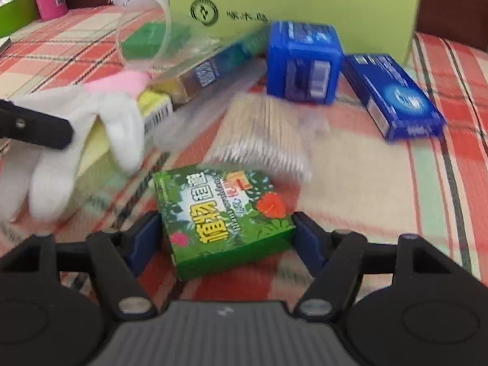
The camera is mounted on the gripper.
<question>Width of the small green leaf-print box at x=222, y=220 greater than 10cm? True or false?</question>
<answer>false</answer>
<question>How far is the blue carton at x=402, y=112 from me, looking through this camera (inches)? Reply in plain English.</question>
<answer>The blue carton at x=402, y=112 sits 8.1in from the camera.</answer>
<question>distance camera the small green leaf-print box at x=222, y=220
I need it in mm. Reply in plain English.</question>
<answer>The small green leaf-print box at x=222, y=220 appears at a camera distance of 129mm.</answer>
